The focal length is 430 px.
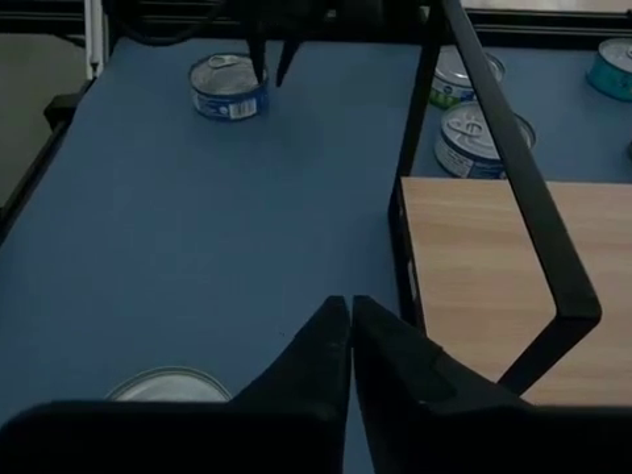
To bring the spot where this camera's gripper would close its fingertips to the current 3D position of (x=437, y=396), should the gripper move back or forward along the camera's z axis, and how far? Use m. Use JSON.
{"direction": "back", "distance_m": 0.050}

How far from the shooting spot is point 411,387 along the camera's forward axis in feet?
0.206

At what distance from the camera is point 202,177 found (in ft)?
1.271

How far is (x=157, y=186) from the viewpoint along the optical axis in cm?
37.8

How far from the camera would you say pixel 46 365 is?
0.270 m

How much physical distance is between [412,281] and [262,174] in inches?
7.10

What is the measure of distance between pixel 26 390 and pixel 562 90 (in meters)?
0.590

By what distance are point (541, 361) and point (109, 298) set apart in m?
0.279

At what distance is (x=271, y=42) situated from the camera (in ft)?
1.716

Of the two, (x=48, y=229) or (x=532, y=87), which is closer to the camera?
(x=48, y=229)

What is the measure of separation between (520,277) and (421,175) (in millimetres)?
152

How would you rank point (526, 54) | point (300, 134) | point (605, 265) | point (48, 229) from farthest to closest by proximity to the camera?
point (526, 54) → point (300, 134) → point (48, 229) → point (605, 265)

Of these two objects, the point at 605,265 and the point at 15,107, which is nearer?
the point at 605,265

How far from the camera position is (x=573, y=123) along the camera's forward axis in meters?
0.462

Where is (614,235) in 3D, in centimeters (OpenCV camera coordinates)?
(20.9, -0.1, 30.4)

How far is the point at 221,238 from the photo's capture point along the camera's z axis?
0.343 meters

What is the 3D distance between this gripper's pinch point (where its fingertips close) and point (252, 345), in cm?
19.1

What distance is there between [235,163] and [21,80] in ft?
5.616

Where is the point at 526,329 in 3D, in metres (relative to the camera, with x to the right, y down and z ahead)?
(0.123, 0.055, 0.253)

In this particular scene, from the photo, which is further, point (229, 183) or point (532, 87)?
point (532, 87)

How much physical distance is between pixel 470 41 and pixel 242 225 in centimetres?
22.0

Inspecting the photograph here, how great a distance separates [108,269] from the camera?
12.57 inches

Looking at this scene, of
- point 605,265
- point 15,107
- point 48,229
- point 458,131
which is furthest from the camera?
point 15,107

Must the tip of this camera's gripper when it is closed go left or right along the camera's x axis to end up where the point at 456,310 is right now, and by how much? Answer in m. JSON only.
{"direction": "right", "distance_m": 0.076}

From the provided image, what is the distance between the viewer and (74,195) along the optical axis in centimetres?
36.6

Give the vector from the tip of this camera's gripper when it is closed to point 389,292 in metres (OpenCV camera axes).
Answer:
(0.045, 0.022, 0.207)

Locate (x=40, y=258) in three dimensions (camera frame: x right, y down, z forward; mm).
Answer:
(-212, 17, 323)
